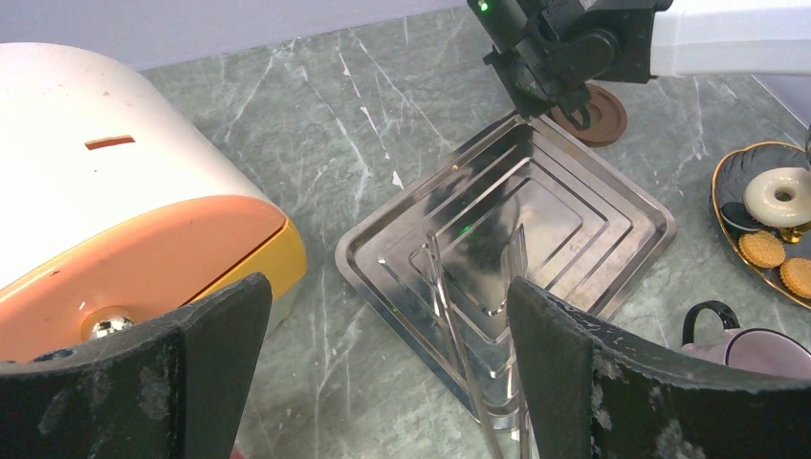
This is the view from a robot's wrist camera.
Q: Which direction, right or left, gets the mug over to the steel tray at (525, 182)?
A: Left
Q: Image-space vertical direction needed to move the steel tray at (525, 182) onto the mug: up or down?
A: Down
